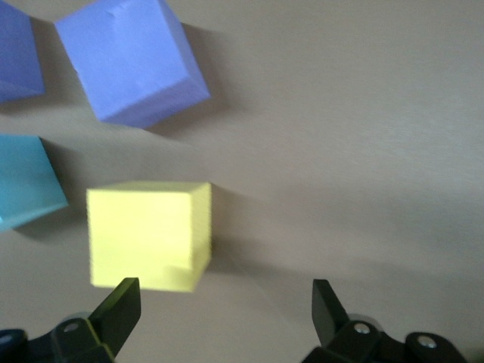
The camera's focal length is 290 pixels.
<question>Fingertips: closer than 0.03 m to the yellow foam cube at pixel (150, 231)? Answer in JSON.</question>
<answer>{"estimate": false}</answer>
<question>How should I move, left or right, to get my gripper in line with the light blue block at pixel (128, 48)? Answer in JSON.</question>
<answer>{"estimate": "left"}</answer>
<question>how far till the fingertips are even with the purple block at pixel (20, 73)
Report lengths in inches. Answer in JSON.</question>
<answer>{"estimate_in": 2.2}</answer>
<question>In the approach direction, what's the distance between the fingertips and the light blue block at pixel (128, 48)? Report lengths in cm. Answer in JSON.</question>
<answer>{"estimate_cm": 0.8}</answer>
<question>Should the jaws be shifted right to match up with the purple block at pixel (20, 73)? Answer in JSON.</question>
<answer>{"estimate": false}</answer>
